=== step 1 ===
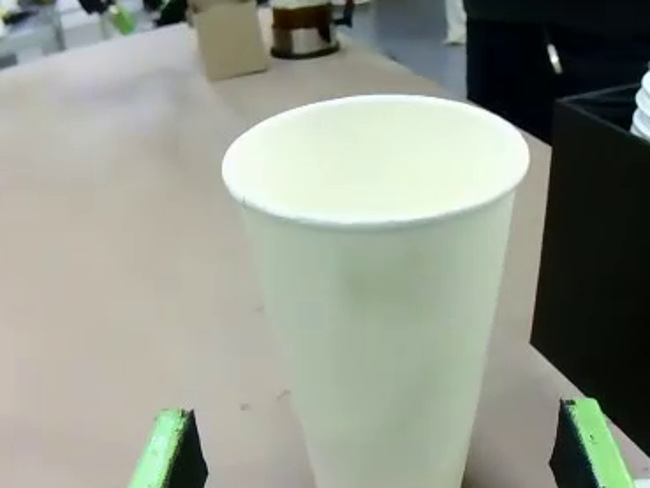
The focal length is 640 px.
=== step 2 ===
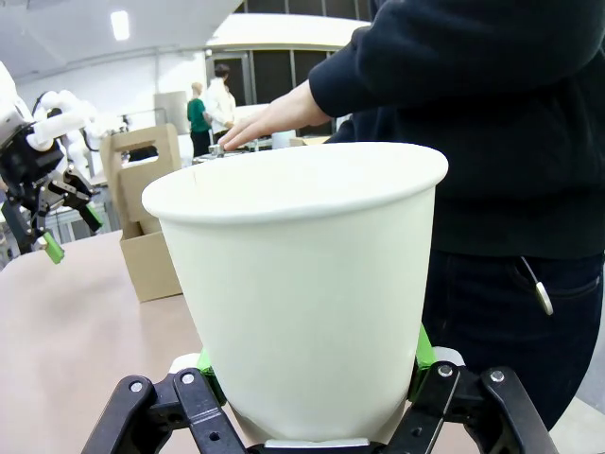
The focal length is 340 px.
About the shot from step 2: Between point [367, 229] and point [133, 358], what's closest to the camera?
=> point [367, 229]
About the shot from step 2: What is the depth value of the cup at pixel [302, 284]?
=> 2.8 inches
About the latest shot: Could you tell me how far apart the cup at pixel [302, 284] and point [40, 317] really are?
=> 20.3 inches
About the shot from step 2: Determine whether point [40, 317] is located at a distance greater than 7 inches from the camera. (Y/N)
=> Y
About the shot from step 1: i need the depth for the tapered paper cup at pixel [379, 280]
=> 6.3 inches
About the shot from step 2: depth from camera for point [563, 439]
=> 35.2 inches
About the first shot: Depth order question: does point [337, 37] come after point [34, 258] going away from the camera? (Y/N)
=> Y
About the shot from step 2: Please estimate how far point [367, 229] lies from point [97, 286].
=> 21.5 inches
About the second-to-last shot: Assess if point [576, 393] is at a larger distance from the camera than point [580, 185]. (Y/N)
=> Y
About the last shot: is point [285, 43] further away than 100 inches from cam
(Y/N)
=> Y
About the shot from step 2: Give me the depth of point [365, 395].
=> 3.5 inches
